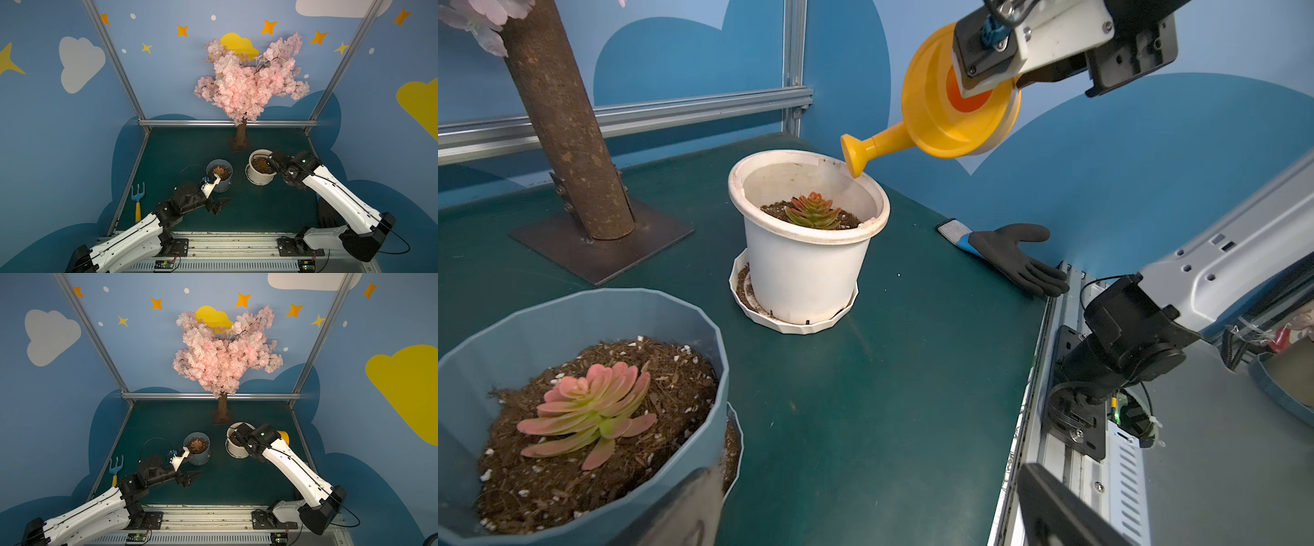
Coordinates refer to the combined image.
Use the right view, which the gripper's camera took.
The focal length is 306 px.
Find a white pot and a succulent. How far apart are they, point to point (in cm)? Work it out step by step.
White pot: at (803, 274), depth ≈ 31.0 cm
Succulent: at (813, 210), depth ≈ 32.8 cm
Difference across the image ≈ 6.5 cm
Depth difference = 32.8 − 31.0 = 1.8 cm
Straight-line distance = √(difference across the image² + depth difference²) = √(6.5² + 1.8²) = 6.7 cm
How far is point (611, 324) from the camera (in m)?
0.21
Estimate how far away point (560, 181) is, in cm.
32.8
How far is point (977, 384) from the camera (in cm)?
38.0
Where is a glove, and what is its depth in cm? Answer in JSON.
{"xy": [1016, 257], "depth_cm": 54.0}
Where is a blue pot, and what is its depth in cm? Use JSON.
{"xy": [580, 321], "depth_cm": 20.1}
